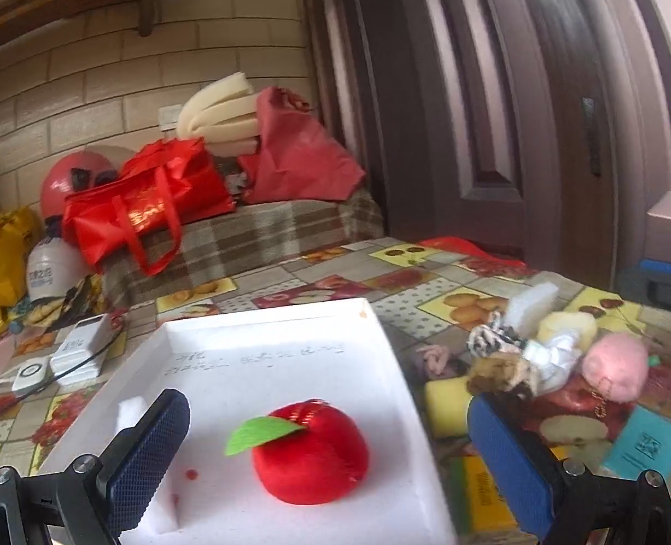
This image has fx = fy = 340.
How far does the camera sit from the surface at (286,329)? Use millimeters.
About 372 mm from the camera.

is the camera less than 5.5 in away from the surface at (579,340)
No

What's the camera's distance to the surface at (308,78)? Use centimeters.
Maybe 113.1 cm.

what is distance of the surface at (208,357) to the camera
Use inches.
The depth is 14.0 in.

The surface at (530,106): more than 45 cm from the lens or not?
Yes

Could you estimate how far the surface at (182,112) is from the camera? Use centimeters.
The camera is 74.4 cm from the surface at (182,112).

